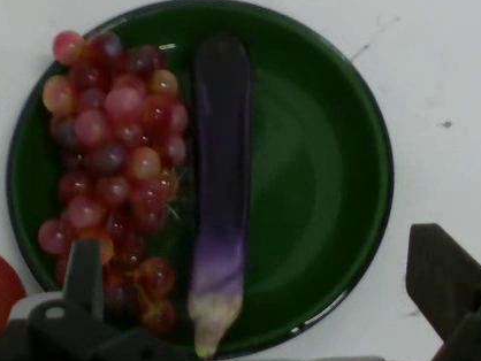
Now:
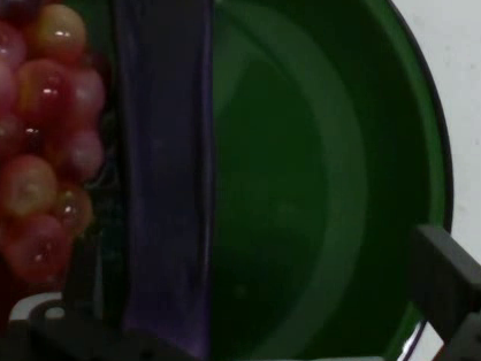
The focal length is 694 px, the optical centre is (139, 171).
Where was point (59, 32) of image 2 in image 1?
[163, 84]
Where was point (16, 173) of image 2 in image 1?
[139, 154]
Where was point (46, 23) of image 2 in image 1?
[157, 78]
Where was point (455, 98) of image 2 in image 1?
[405, 134]
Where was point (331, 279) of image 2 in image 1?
[323, 235]
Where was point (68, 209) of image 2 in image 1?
[164, 182]
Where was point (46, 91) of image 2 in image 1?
[157, 111]
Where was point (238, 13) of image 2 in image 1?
[270, 80]
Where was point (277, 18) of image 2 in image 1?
[293, 84]
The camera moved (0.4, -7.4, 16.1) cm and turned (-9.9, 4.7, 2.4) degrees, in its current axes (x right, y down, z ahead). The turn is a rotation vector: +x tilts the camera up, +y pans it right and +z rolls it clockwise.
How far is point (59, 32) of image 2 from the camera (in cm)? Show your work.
Match in image 1: (163, 84)
Lens distortion: small
Without the rotation = (163, 84) rotated by (9.9, -4.7, -2.4) degrees = (99, -42)
Shift in y = -42 - 32 = -74 px
Pixels from centre = -42 - 171 = -213 px
Depth = (focal length * move down - pixels from centre * move ahead) / shift = (694 * (-7.4) - (-213) * 16.1) / (-74) = (-5135.6 - (-3429.3)) / (-74) = -1706.3 / (-74) = 23.1 cm
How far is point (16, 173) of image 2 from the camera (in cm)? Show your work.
Match in image 1: (139, 154)
Lens distortion: small
Without the rotation = (139, 154) rotated by (9.9, -4.7, -2.4) degrees = (78, 33)
Shift in y = 33 - 173 = -140 px
Pixels from centre = 33 - 171 = -138 px
Depth = (focal length * move down - pixels from centre * move ahead) / shift = (694 * (-7.4) - (-138) * 16.1) / (-140) = (-5135.6 - (-2221.8)) / (-140) = -2913.8 / (-140) = 20.8 cm
